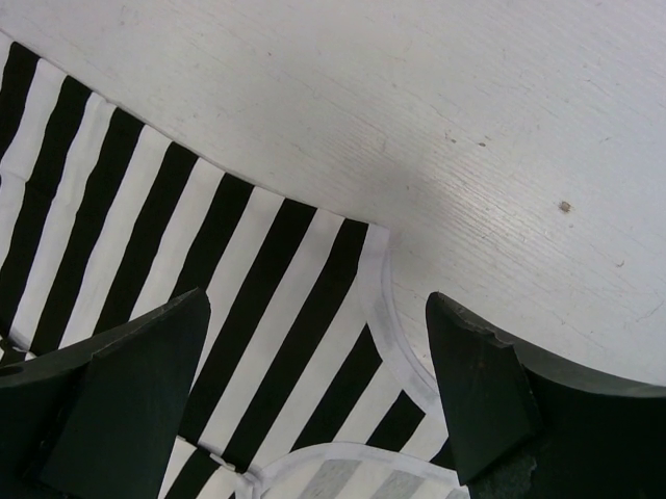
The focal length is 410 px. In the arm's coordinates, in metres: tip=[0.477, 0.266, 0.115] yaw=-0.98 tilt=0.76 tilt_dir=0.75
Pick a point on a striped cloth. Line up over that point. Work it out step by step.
Striped cloth: pixel (313, 402)
Going straight down, the gripper lands at: (346, 262)
Gap right in the image ≈ -0.021 m
Gap up in the image ≈ -0.092 m
Image right, in the arm's axes = (cos(yaw), sin(yaw)) = (cos(-0.98), sin(-0.98)) = (0.557, -0.830)
Image up, in the arm's axes = (-sin(yaw), cos(yaw)) = (0.830, 0.557)
Move = gap right × image right + gap up × image up = -0.021 × (0.557, -0.830) + (-0.092) × (0.830, 0.557) = (-0.088, -0.034) m
Goal = tip + move = (0.477, 0.266) + (-0.088, -0.034) = (0.389, 0.232) m
Length of the move = √((-0.088)² + (-0.034)²) = 0.094 m
Already lined up (within 0.02 m)? 0.094 ≥ 0.02, so no
